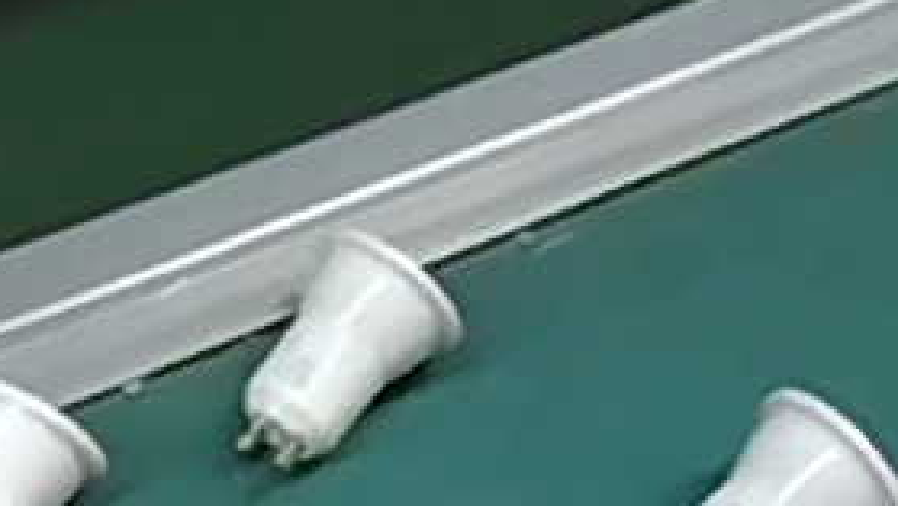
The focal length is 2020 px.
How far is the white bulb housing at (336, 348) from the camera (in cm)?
40.0
